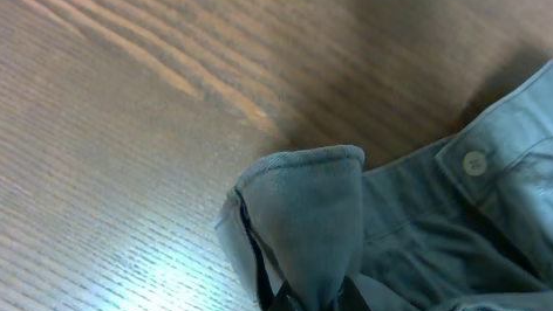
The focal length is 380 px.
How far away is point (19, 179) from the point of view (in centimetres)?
23.2

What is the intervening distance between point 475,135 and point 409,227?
0.073 m

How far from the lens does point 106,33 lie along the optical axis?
24.0cm

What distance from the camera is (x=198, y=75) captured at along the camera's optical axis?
24.0 cm

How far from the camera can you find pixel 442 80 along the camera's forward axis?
24.4 cm

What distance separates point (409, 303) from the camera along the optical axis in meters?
0.222

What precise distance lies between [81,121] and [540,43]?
0.305m

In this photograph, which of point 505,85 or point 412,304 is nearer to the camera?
point 412,304

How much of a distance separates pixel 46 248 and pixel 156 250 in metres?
0.060

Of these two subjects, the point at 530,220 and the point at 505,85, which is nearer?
the point at 530,220

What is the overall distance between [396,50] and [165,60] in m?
0.146

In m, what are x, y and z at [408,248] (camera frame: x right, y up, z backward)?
(0.082, -0.058, -0.228)

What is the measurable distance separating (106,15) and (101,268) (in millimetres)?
149

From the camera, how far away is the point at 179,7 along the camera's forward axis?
0.795 feet

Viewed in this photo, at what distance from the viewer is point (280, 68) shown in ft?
0.793

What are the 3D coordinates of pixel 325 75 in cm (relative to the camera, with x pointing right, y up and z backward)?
(3.2, 5.1, -24.2)

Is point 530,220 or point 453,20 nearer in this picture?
point 530,220

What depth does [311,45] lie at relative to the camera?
243 millimetres

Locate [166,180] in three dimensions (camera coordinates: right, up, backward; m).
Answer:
(-0.064, -0.015, -0.235)

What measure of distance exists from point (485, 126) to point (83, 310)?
0.871 feet

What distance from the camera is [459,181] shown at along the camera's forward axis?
230 mm
